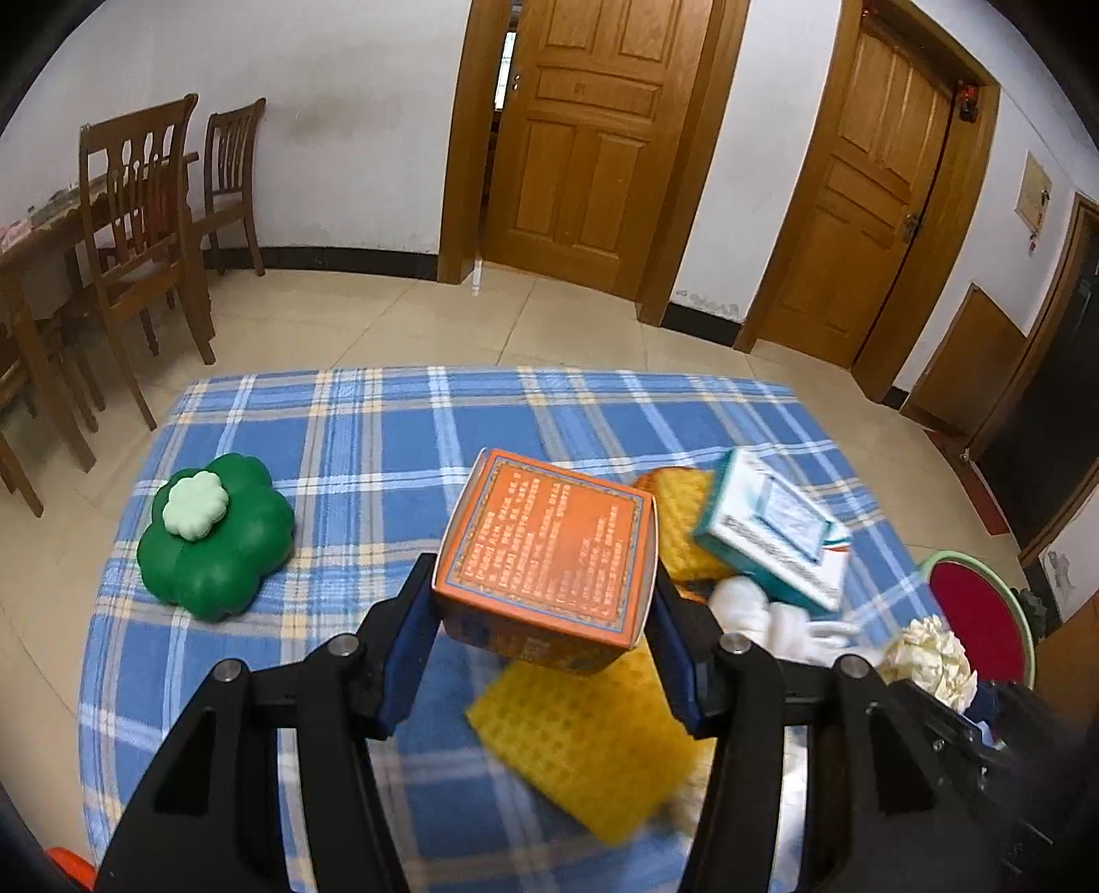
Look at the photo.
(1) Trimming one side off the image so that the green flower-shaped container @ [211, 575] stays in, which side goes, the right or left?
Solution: Right
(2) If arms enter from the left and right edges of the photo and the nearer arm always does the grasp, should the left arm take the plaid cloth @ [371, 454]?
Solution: Yes
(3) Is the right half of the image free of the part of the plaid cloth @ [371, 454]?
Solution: Yes
